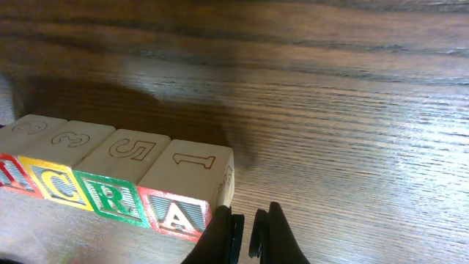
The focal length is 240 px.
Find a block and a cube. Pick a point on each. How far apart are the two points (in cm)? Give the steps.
Block: pixel (110, 172), depth ≈ 9.7 cm
Cube: pixel (57, 152), depth ≈ 10.5 cm
Difference in the image plane ≈ 2.9 cm
Depth difference = 10.5 - 9.7 = 0.8 cm
Total distance = sqrt(difference in the image plane^2 + depth difference^2) = sqrt(2.9^2 + 0.8^2) = 3.0 cm
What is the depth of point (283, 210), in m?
0.122
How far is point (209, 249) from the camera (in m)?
0.060
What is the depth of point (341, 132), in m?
0.088
